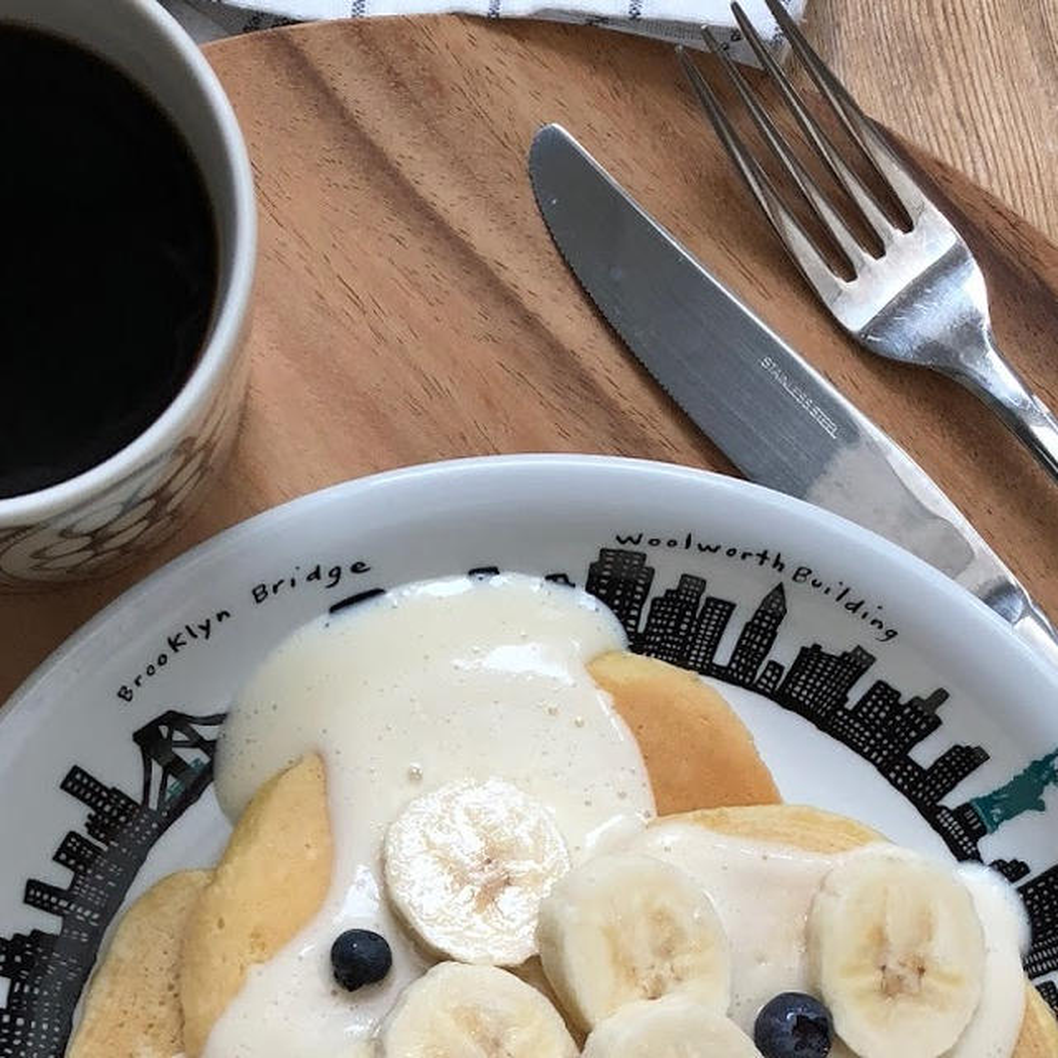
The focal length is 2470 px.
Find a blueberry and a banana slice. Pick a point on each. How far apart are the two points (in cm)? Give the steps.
Blueberry: at (361, 959), depth ≈ 40.8 cm
Banana slice: at (632, 938), depth ≈ 41.0 cm
Offset across the image ≈ 4.5 cm
Depth offset = 41.0 − 40.8 = 0.2 cm
Distance = √(offset across the image² + depth offset²) = √(4.5² + 0.2²) = 4.5 cm
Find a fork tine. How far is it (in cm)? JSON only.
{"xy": [766, 192], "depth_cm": 44.3}
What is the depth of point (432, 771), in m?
0.43
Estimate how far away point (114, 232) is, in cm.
37.4
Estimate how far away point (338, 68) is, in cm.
44.2
